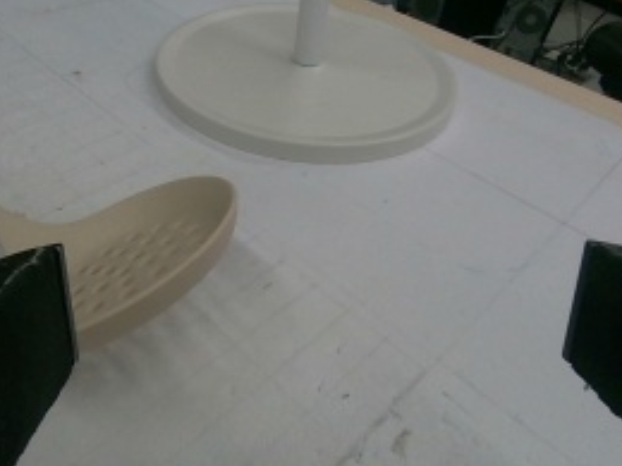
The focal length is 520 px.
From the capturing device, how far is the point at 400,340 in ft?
0.702

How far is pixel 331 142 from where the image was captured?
294 millimetres

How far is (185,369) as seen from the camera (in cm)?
19.1

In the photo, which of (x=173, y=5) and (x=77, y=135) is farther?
(x=173, y=5)

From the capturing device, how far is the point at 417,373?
8.00 inches

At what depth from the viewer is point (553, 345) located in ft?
0.729

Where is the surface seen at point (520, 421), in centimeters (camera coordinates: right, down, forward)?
(7.5, 6.8, 19.4)

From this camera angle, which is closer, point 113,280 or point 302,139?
point 113,280

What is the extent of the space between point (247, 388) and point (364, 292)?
2.74 inches

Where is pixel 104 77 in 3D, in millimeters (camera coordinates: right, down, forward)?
(-140, -105, 340)

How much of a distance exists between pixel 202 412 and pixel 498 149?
242 millimetres

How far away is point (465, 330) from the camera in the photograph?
222 millimetres

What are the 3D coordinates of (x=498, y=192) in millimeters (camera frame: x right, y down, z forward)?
(102, -22, 296)

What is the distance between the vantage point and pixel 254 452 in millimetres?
172

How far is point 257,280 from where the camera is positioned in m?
0.227

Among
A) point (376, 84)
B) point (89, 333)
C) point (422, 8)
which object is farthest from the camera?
point (422, 8)

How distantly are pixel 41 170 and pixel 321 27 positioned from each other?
0.652ft

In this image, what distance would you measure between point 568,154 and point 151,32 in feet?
1.009

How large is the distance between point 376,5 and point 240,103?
0.251 meters

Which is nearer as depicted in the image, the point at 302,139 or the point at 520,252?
the point at 520,252

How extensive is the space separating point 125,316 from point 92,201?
0.114m

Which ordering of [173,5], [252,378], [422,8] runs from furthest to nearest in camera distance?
1. [422,8]
2. [173,5]
3. [252,378]

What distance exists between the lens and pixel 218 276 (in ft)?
0.743
